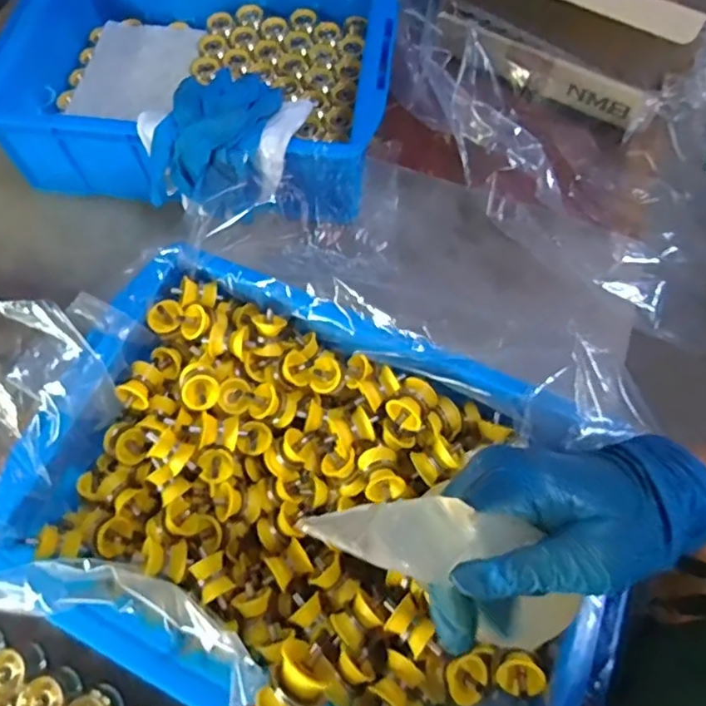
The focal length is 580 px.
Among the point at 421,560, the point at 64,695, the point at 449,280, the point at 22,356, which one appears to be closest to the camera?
the point at 421,560

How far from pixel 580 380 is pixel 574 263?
7.75 inches

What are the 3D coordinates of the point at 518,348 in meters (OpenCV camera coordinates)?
(0.144, -0.009, 0.527)

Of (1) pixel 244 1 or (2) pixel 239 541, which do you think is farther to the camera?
(1) pixel 244 1

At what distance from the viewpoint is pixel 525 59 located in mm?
559

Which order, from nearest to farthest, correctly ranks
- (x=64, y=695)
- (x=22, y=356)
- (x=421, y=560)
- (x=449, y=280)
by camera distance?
(x=421, y=560) < (x=22, y=356) < (x=64, y=695) < (x=449, y=280)

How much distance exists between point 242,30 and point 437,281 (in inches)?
12.80

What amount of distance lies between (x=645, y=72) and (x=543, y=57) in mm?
94

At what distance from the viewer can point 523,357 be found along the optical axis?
1.728 ft

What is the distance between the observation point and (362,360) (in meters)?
0.411

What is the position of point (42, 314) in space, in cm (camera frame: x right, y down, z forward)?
(-19.6, -2.5, 35.2)

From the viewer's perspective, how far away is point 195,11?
0.586 metres

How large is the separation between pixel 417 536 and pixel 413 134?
0.457m

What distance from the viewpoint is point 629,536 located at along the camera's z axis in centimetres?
25.0

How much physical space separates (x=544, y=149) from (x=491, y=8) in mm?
192

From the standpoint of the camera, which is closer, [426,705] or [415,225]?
[426,705]

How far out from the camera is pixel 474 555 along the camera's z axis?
0.783 ft

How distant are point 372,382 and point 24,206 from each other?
1.382ft

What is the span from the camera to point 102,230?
0.547 m

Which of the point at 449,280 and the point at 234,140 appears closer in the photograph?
the point at 234,140

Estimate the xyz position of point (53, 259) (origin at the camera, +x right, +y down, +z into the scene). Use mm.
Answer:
(-290, -93, 535)

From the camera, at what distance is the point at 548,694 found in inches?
13.33

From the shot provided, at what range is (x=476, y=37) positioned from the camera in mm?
568
